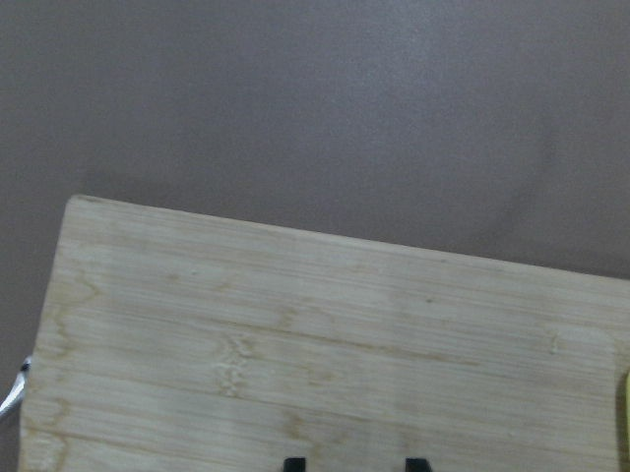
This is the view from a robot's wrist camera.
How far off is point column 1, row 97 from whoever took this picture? 19.4 cm.
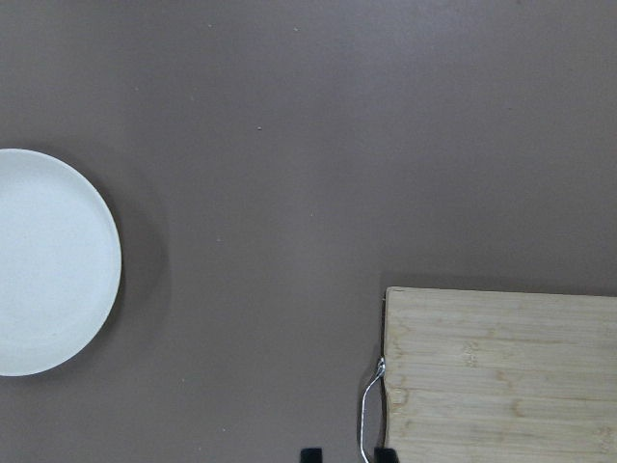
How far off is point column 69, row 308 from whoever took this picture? 40.9 cm.
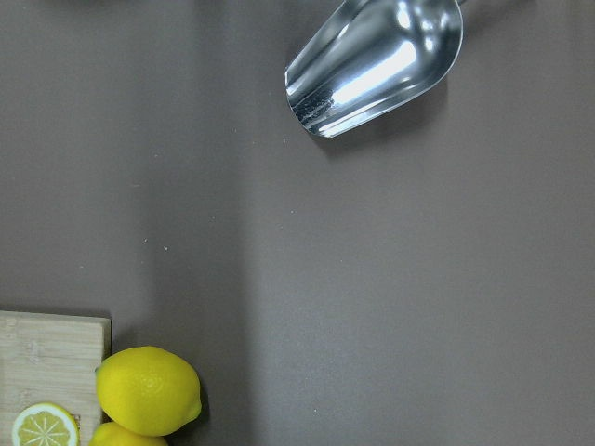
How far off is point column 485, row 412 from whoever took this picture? 38.9 cm.
